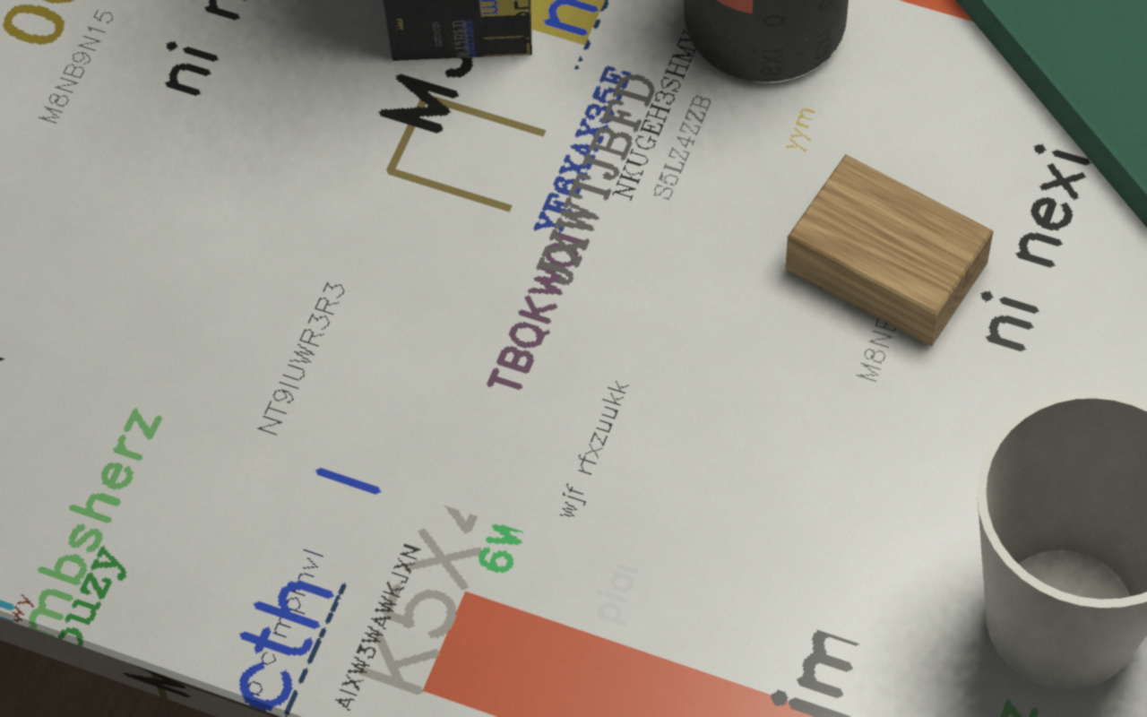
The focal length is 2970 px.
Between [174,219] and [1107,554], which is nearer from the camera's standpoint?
[1107,554]

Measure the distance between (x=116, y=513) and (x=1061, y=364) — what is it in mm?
363

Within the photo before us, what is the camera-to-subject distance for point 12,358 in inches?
45.24

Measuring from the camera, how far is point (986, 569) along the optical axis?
1.024m

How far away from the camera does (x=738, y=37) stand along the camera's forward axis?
1.168 meters

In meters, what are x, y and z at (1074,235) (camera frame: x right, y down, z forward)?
(0.196, -0.048, 1.160)

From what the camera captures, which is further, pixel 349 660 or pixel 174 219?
pixel 174 219

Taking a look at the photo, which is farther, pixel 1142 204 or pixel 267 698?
pixel 1142 204

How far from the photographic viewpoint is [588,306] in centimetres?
115.2

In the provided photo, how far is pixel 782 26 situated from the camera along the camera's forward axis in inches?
45.60

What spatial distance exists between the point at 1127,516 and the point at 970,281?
0.417 ft

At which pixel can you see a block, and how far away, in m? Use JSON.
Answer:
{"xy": [888, 249], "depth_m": 1.129}

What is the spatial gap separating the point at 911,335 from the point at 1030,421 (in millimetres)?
133

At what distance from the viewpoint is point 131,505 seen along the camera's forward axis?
1118 millimetres

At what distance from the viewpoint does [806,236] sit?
3.716 ft

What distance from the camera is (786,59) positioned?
117.9 centimetres

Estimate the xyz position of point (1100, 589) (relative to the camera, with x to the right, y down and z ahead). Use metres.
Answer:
(0.192, 0.084, 1.084)

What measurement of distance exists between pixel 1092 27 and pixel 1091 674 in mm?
288
